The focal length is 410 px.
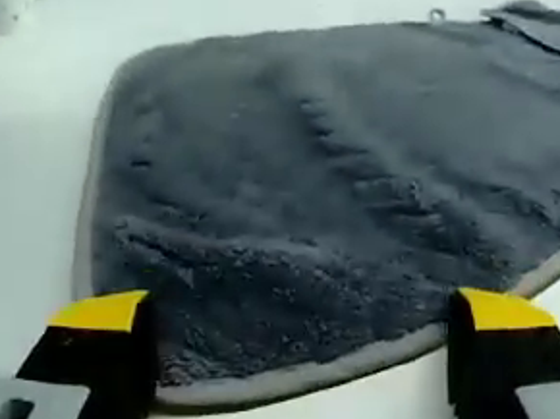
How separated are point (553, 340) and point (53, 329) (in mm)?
120

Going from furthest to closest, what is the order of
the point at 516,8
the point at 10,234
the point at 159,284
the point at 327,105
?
the point at 516,8 > the point at 327,105 > the point at 10,234 > the point at 159,284

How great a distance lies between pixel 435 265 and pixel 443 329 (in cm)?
2.6

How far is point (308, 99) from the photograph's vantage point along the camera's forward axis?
0.789 ft

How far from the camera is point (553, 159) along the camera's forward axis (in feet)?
0.594

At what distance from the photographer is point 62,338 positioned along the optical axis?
8.8 centimetres

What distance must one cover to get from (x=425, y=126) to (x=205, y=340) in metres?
0.163

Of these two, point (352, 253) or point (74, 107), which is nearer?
point (352, 253)

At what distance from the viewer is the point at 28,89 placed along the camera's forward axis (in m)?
0.294

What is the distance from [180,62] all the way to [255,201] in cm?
19.0

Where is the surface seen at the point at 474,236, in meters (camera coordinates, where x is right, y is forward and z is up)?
(0.073, 0.145, -0.013)

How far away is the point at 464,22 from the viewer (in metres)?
0.403

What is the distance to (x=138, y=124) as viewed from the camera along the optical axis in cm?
22.3

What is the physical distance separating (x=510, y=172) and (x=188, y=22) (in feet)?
1.305

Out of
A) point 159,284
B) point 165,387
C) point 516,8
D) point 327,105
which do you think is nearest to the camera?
point 165,387

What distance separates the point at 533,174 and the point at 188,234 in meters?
0.161

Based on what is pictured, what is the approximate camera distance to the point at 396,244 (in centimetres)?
14.4

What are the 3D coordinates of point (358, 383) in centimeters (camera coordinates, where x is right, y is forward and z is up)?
(2.2, 11.2, -5.2)

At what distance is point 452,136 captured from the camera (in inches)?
7.99

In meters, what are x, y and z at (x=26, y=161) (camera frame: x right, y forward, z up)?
(-0.150, 0.207, 0.020)

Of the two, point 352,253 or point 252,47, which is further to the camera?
point 252,47

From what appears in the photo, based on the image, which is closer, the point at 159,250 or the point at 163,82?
the point at 159,250

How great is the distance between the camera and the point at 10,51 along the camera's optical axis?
1.310 ft
